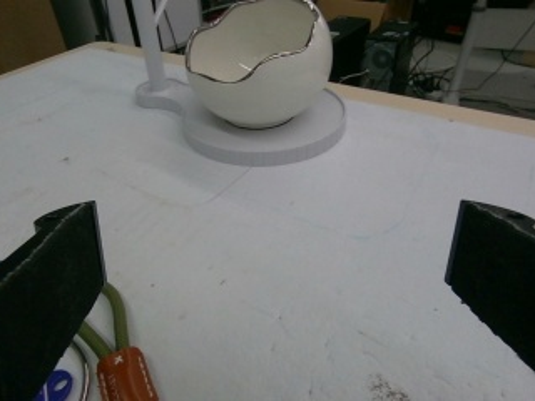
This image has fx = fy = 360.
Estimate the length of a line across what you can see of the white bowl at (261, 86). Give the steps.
True size ≈ 12.9 cm
Edges: (186, 64), (330, 64)
Apparent size = 330 - 186 = 144 px
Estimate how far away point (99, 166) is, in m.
0.341
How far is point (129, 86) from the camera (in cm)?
48.9
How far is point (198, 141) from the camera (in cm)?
34.1
